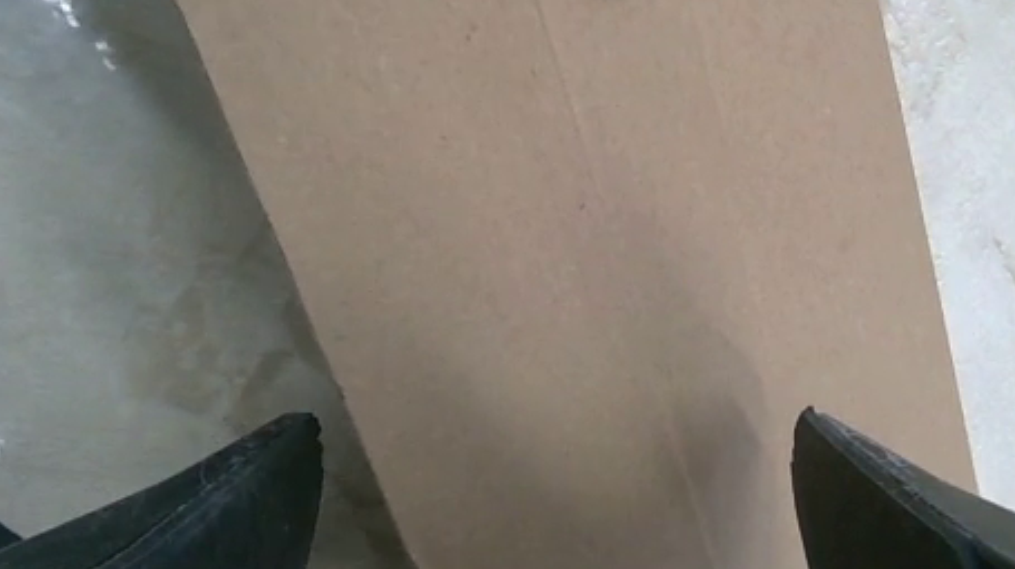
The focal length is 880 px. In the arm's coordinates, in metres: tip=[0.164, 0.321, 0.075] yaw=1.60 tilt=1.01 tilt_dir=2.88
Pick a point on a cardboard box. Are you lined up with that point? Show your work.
Cardboard box: at (601, 226)
Where the gripper would land if lowered vertically: (553, 433)
Gap right in the image ≈ -0.001 m
Gap up in the image ≈ 0.032 m
Image right, in the arm's axes = (cos(yaw), sin(yaw)) = (cos(1.60), sin(1.60)) = (-0.029, 1.000)
Image up, in the arm's axes = (-sin(yaw), cos(yaw)) = (-1.000, -0.029)
Move = gap right × image right + gap up × image up = -0.001 × (-0.029, 1.000) + 0.032 × (-1.000, -0.029) = (-0.032, -0.002) m
Goal = tip + move = (0.164, 0.321) + (-0.032, -0.002) = (0.132, 0.319) m
Distance to move = √((-0.032)² + (-0.002)²) = 0.032 m
Lined up (within 0.02 m)? 0.032 ≥ 0.02, so no
